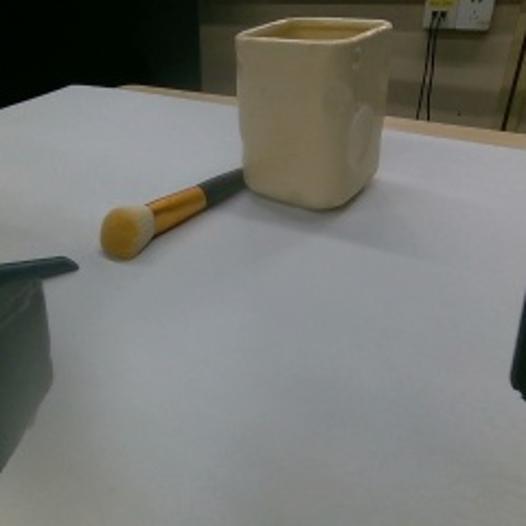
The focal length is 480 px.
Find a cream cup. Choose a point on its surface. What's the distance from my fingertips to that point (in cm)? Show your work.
Where the fingertips would meet: at (273, 289), depth: about 11.2 cm
Cream cup: at (310, 108), depth: about 28.0 cm
Forward = object depth - fingertip depth = 28.0 - 11.2 = 16.8 cm
Right of the fingertips: about 3.5 cm
Down from the fingertips: about -9.7 cm
Straight-line distance = sqrt(forward^2 + right^2 + down^2) = sqrt(16.8^2 + 3.5^2 + (-9.7)^2) = 19.7 cm
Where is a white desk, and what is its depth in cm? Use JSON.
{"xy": [266, 362], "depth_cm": 21.3}
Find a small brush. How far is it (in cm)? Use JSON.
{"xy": [169, 209], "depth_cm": 31.0}
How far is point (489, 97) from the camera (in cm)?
134.3
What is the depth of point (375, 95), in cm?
30.2
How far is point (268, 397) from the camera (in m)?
0.20
